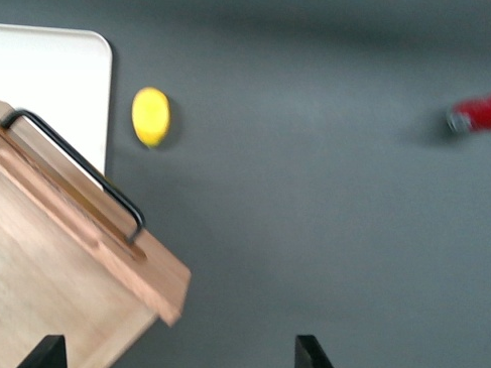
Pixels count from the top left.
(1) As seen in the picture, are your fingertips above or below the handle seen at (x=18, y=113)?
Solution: below
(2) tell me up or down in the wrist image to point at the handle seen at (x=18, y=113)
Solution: up
